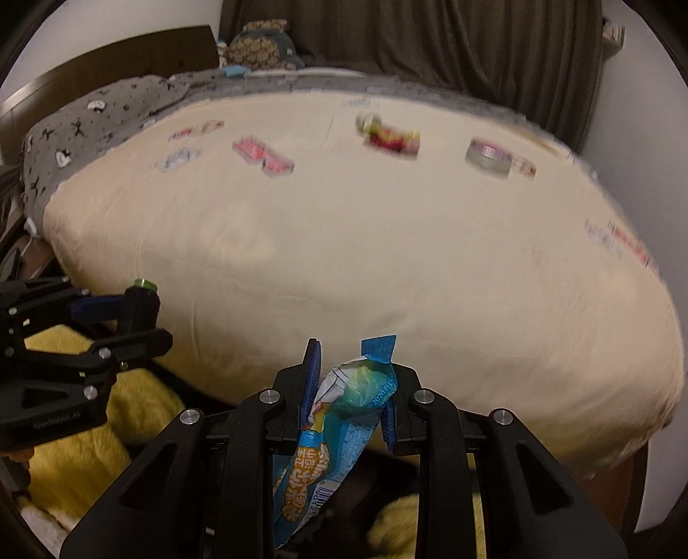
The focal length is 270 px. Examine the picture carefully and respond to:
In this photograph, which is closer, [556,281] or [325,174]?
[556,281]

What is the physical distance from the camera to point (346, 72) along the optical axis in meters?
1.189

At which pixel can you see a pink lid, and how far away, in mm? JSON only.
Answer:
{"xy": [488, 155], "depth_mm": 280}

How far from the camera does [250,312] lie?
17.1 cm

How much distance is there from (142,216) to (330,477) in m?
0.282

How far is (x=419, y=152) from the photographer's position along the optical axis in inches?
12.28

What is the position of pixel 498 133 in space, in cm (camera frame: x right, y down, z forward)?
(35.5, -33.8, 45.6)

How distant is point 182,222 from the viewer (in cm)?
20.1

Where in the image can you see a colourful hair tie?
[394, 137]

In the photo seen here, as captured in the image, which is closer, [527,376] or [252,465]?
[252,465]

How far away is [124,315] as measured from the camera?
0.126m

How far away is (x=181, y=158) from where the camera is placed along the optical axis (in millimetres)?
298

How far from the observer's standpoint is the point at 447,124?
1.446 feet

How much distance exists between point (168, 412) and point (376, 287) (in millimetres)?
478

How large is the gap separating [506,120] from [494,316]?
2.657 ft

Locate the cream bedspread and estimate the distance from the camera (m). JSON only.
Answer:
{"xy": [344, 241], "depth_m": 0.186}

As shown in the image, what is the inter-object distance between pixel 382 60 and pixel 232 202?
5.250 feet

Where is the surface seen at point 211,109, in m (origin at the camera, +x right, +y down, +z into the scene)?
(-0.359, -0.473, 0.541)

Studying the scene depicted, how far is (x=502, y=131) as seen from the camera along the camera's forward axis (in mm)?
476

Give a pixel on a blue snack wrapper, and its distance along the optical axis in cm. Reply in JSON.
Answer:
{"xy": [340, 425], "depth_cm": 8.0}

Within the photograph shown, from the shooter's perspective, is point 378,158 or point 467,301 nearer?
point 467,301
